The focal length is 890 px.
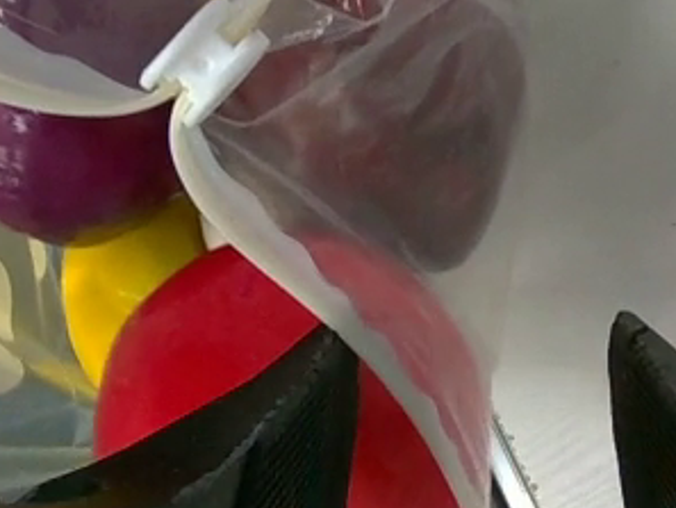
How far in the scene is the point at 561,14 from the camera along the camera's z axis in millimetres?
288

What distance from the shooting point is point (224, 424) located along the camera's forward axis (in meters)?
0.10

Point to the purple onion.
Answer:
(44, 130)

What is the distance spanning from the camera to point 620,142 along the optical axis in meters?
0.28

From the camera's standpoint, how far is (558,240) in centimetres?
28.8

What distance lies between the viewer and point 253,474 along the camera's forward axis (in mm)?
86

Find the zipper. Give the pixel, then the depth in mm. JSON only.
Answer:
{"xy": [212, 53], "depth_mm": 139}

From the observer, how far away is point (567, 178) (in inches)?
11.27

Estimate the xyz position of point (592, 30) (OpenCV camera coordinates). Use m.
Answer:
(0.082, -0.075, 0.281)

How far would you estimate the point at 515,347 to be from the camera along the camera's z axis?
297 mm

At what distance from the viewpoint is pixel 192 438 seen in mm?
92

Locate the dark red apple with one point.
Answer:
[419, 130]
